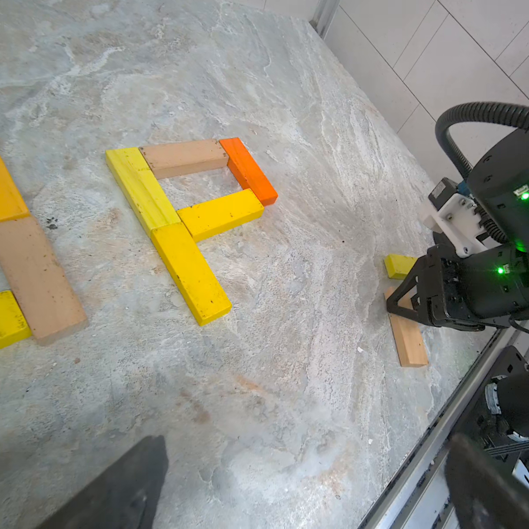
Looking at the gripper, is the yellow bar at <210, 217> off to its left or its right?
=> My answer: left.
Which is the closer one to the gripper tips, the orange block at <242, 164> or the yellow building block at <145, 195>?
=> It's the yellow building block that's closer.
From the tips of the fingers, how far forward along the approach axis is the yellow bar at <210, 217>?
=> 22 cm forward.
